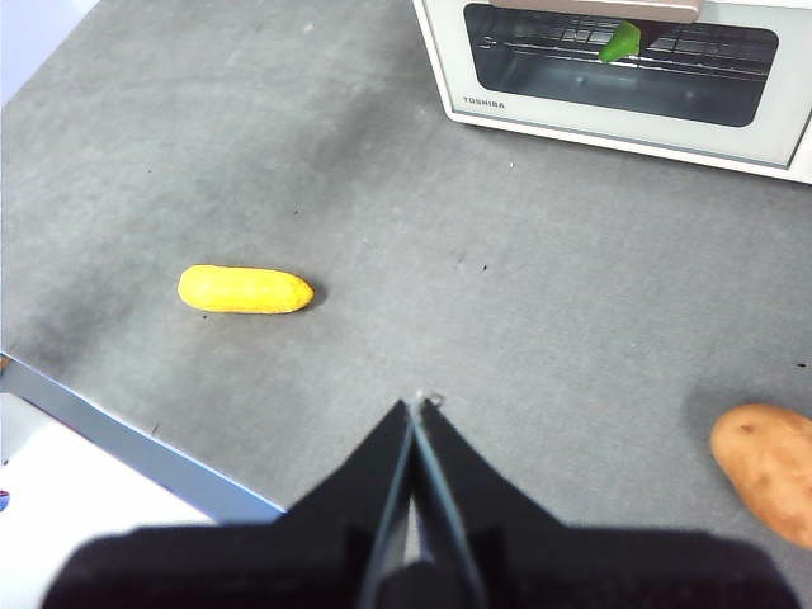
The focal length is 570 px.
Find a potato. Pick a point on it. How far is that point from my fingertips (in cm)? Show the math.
Where the fingertips would meet: at (415, 412), depth ≈ 13.4 cm
Potato: at (768, 471), depth ≈ 34.0 cm
Forward = object depth - fingertip depth = 34.0 - 13.4 = 20.6 cm
Right of the fingertips ≈ 20.8 cm
Down from the fingertips ≈ 7.4 cm
Straight-line distance = sqrt(forward^2 + right^2 + down^2) = sqrt(20.6^2 + 20.8^2 + 7.4^2) = 30.2 cm
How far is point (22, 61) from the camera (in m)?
0.830
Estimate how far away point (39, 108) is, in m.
0.791
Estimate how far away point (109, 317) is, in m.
0.592
